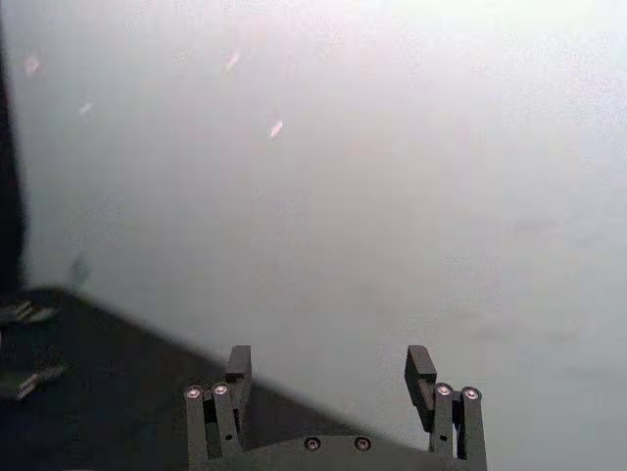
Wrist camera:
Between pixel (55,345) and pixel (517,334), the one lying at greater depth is pixel (55,345).
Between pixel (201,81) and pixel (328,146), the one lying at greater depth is pixel (201,81).
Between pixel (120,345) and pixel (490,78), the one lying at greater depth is pixel (120,345).
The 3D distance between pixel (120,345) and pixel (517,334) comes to 22 inches.
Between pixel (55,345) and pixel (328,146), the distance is 21 inches.
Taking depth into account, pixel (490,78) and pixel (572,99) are 3 inches apart.
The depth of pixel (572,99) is 13 inches.
